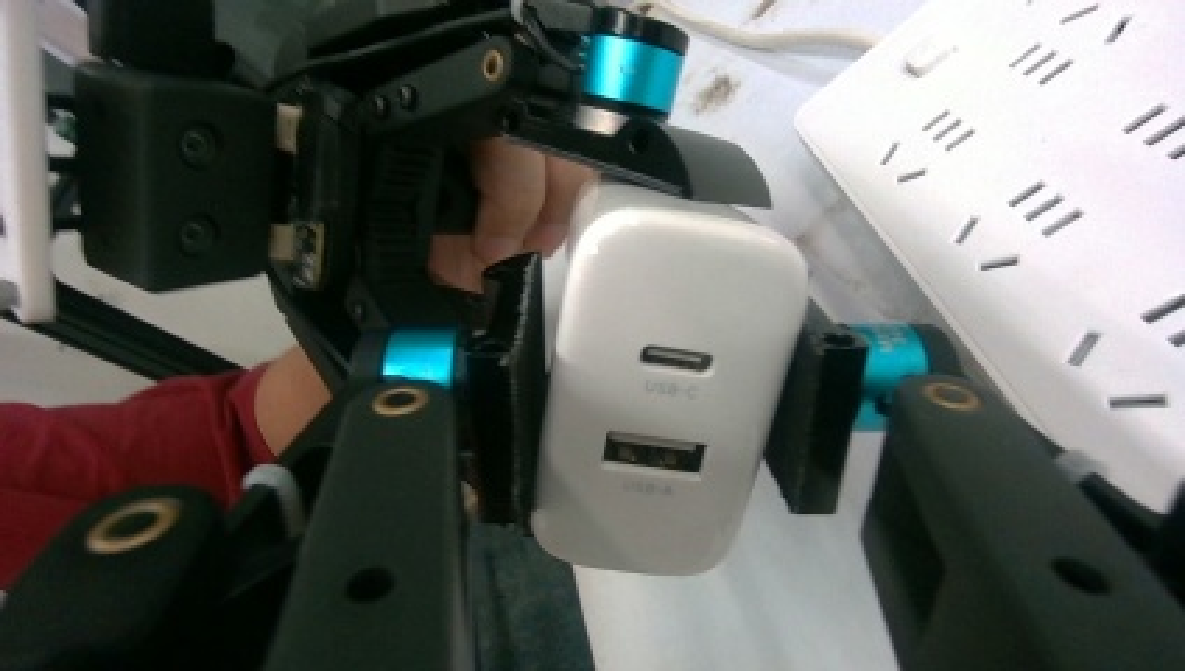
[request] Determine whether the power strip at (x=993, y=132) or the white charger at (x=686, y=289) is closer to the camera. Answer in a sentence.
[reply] Between the power strip at (x=993, y=132) and the white charger at (x=686, y=289), the one more in the foreground is the white charger.
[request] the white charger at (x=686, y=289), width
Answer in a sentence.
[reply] From the image, the width of the white charger at (x=686, y=289) is estimated at 3.3 cm.
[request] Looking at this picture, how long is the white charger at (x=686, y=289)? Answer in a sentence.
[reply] The true length of the white charger at (x=686, y=289), not its pixel size, is 5.7 cm.
